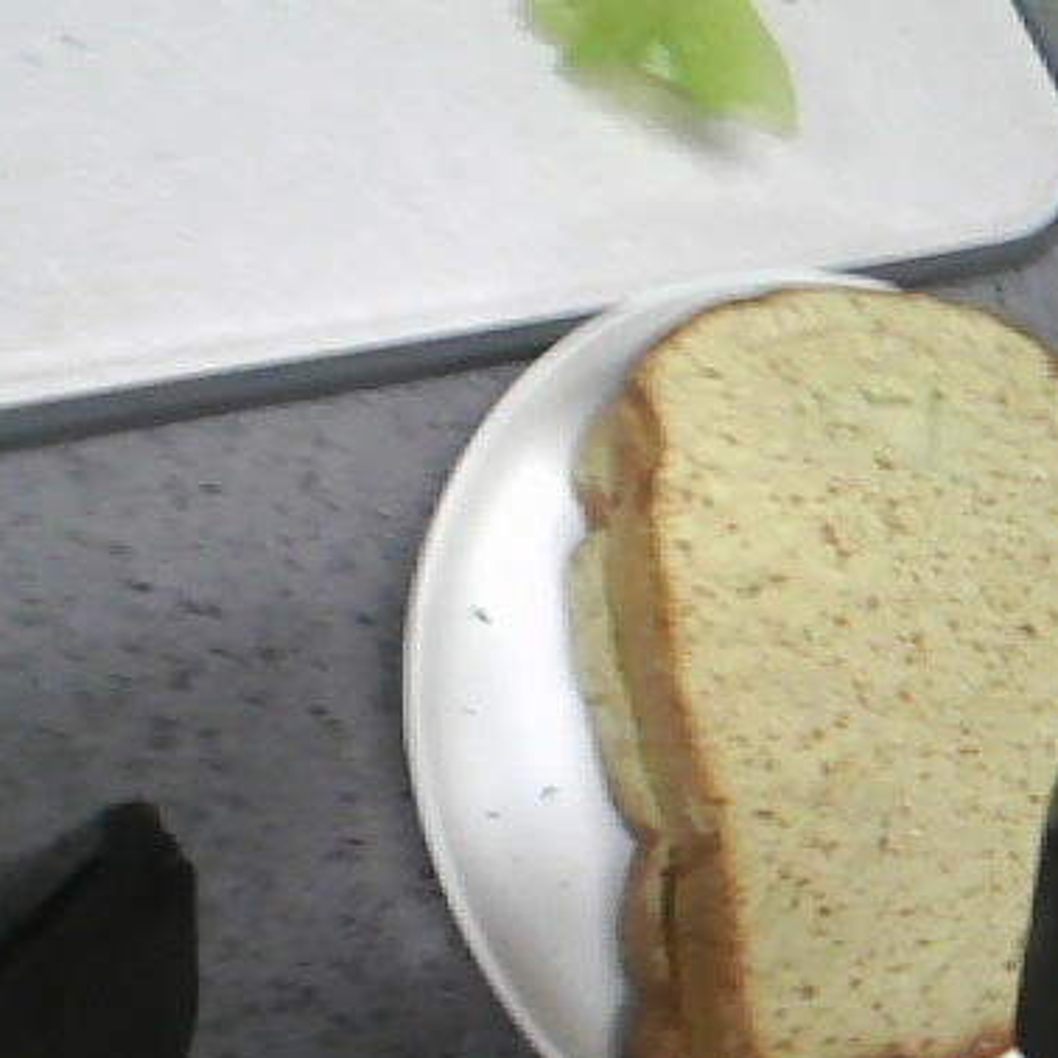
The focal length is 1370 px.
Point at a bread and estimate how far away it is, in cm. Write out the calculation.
Location: (874, 594)
Edges: (706, 311), (983, 1056)
Size in the image = sqrt((983 - 706)**2 + (1056 - 311)**2) = 795 px
Real size ~ 13.6 cm
Depth = focal length * real size / size in the image = 1370 * 13.6 / 795 = 23.4 cm
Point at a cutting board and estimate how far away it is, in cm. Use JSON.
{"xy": [20, 202], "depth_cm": 24.1}
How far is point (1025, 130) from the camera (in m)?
0.343
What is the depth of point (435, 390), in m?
0.266
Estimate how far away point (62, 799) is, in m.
0.216
